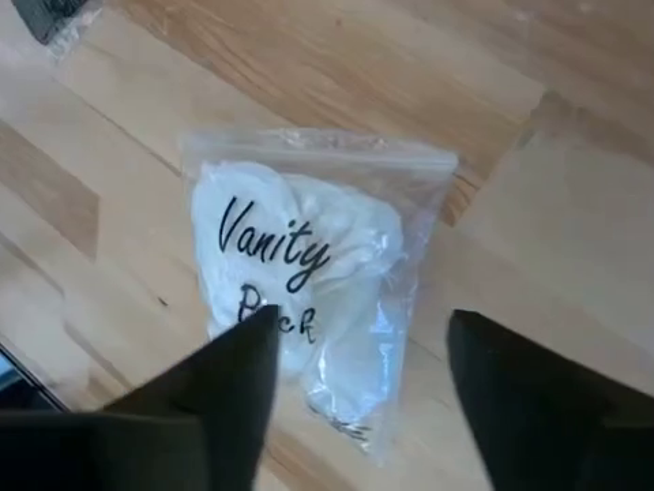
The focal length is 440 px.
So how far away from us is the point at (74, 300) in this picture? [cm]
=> 26.9 centimetres
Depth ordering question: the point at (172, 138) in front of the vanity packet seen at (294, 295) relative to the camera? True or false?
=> false
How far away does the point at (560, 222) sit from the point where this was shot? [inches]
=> 4.4 inches
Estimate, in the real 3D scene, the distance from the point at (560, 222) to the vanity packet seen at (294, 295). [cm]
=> 7.2 centimetres
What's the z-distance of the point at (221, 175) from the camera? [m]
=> 0.130 metres
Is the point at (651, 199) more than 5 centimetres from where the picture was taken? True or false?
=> true
